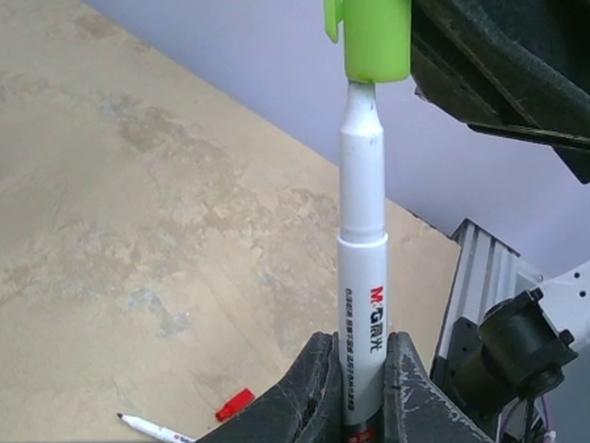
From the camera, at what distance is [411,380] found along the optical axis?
0.10m

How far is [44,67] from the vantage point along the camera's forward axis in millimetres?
677

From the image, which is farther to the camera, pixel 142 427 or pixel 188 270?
pixel 188 270

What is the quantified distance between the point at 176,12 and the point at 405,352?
0.76m

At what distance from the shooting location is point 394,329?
61.4 cm

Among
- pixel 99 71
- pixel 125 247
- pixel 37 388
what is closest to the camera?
pixel 37 388

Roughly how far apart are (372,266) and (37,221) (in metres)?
0.49

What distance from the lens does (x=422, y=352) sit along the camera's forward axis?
0.60 meters

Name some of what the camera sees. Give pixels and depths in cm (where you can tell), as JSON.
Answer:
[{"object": "red cap", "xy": [235, 404]}, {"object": "loose pen", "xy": [154, 430], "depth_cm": 44.0}]

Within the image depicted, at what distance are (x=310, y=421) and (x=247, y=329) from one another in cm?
45.8

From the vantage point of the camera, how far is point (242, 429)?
0.280 feet

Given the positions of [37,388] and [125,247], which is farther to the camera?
[125,247]

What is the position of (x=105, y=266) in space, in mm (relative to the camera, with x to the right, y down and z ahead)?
(-162, 40, 530)

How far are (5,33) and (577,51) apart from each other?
27.50 inches

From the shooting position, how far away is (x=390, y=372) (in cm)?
10.9

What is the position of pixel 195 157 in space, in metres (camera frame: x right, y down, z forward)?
(-0.109, -0.072, 0.674)

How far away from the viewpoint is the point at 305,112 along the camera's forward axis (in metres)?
0.80

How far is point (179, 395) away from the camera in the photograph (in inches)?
18.51
